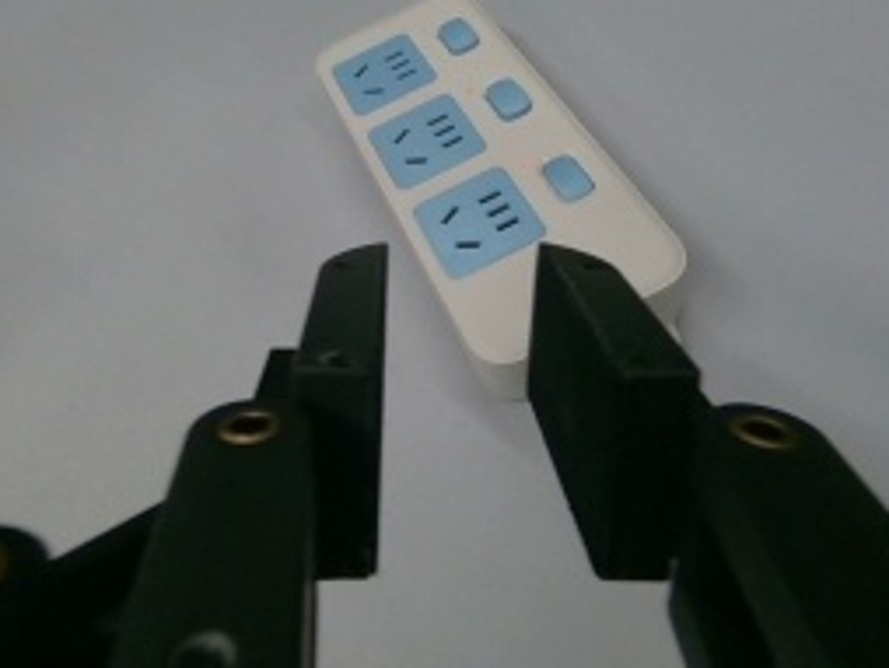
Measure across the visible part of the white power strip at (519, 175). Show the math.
True size ≈ 6.9 cm
Opposite edges: (408, 236), (590, 138)
Size in pixels = √((590 − 408)² + (236 − 138)²) = 207 px
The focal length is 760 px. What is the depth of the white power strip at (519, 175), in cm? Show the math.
Depth = focal length × true size / size in pixels = 760 × 6.9 / 207 = 25.3 cm
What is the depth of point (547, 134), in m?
0.261
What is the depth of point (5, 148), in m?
0.388
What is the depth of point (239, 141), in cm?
34.2
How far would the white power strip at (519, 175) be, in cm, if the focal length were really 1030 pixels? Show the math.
Depth = focal length × true size / size in pixels = 1030 × 6.9 / 207 = 34.3 cm
